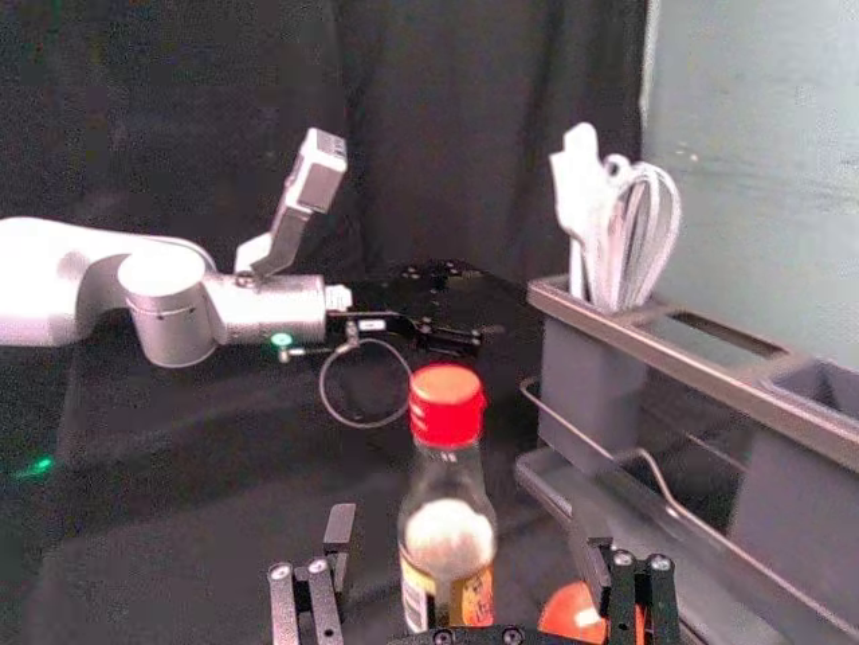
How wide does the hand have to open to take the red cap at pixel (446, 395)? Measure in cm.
3.1 cm
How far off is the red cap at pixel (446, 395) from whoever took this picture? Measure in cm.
21.1 cm
